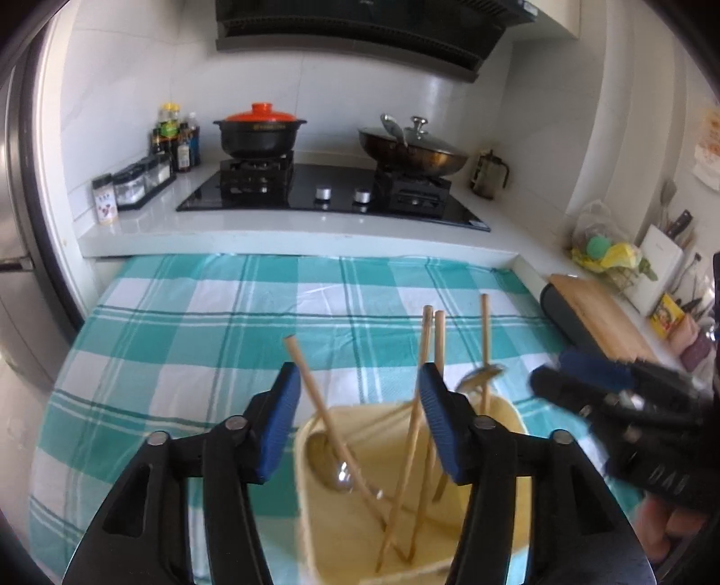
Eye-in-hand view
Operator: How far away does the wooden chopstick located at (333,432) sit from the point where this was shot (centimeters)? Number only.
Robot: 15.5
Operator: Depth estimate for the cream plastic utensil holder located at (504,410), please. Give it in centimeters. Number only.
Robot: 17.9
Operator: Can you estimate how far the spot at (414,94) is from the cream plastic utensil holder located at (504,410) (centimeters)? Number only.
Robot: 102.6
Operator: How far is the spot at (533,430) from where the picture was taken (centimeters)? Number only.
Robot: 28.5
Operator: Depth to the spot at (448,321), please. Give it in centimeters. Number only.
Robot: 43.5
